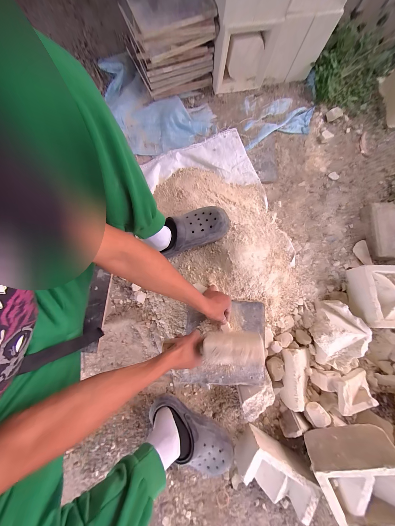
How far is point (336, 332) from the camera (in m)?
0.559
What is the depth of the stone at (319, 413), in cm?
56.2
